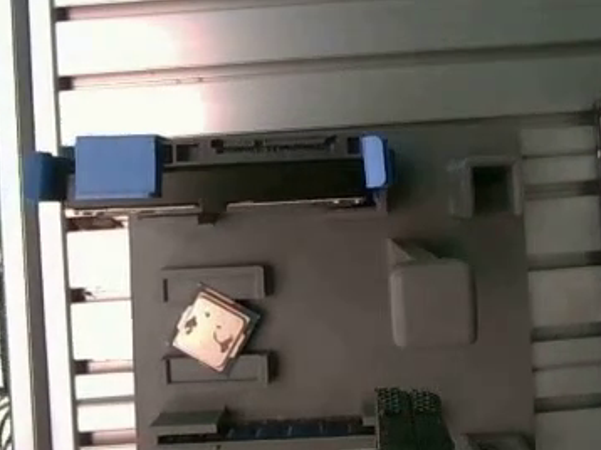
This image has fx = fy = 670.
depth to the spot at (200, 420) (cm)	35.9
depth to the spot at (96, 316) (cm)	38.7
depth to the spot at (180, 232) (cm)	37.3
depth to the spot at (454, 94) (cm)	36.5
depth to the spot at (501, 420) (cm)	36.6
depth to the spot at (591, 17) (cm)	35.7
